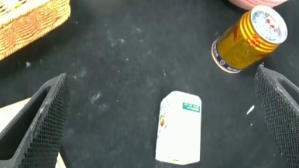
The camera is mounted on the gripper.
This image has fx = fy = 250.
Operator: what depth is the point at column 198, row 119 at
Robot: 0.302m
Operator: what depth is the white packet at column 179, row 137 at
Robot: 0.284m
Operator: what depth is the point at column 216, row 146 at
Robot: 0.342m
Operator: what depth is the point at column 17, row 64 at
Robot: 0.290m
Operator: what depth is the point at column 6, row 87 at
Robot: 0.276m
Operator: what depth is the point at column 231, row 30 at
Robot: 0.367m
